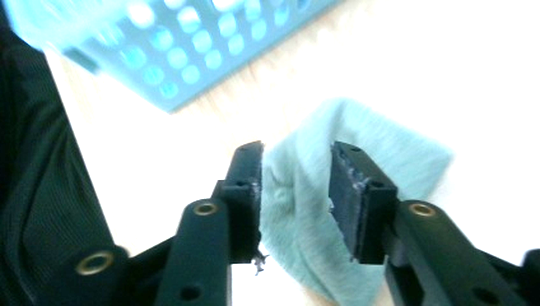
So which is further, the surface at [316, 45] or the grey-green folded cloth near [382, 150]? The surface at [316, 45]
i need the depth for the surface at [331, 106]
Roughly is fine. 15cm
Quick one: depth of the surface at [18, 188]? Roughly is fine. 22cm
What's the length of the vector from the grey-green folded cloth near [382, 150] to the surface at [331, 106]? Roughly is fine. 4cm
